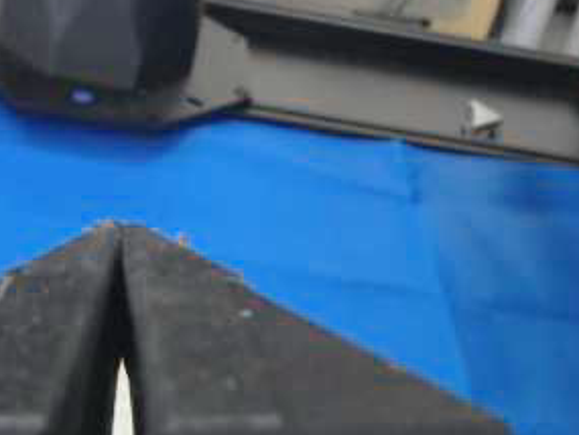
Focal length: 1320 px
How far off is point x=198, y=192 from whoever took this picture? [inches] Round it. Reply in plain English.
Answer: Roughly 28 inches.
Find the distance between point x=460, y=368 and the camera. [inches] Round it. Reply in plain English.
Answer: About 25 inches.
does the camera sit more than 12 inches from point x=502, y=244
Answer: yes
